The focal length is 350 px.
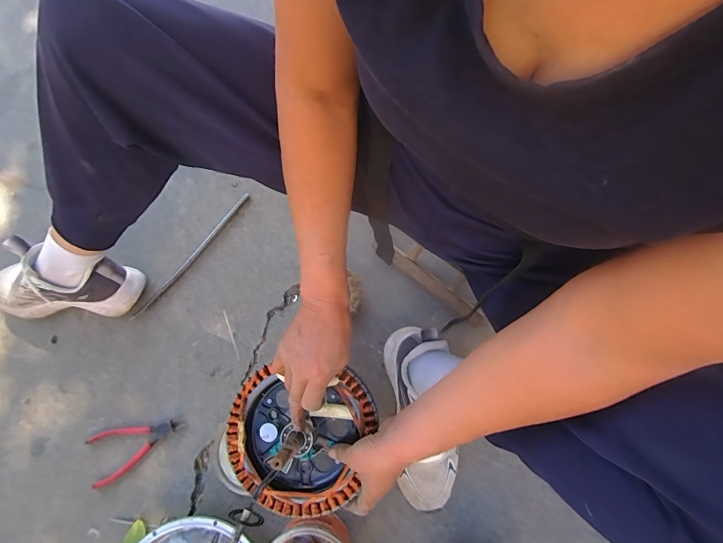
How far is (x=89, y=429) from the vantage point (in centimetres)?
56.5

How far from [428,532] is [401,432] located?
287mm

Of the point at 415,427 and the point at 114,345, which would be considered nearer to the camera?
the point at 415,427

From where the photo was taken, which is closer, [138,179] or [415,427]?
[415,427]

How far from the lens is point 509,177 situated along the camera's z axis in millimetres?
202

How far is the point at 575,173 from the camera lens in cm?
17.6

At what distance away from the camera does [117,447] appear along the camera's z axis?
1.816ft

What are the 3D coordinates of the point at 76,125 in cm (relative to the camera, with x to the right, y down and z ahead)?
(-29.5, -15.1, 36.5)

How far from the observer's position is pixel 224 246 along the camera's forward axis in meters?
0.674

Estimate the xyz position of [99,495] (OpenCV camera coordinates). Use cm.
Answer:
(-39.5, 33.8, 53.4)

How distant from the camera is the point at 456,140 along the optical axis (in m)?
0.206

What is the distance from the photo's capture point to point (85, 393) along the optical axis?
0.587 metres

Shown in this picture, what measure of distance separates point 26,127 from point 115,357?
543mm

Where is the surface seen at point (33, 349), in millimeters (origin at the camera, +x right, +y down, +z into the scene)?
(-569, 136, 615)

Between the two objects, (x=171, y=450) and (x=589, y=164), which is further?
(x=171, y=450)

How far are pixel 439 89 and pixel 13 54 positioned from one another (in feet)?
3.621

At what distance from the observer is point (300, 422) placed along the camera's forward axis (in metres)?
0.423

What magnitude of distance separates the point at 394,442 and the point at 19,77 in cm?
105.6

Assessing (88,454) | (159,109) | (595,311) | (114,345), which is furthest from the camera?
(114,345)

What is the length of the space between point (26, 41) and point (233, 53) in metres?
0.853

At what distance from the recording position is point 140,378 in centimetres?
58.7

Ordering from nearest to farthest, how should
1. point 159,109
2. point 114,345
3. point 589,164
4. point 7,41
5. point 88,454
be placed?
point 589,164, point 159,109, point 88,454, point 114,345, point 7,41

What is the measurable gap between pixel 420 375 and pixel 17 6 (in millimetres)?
1281
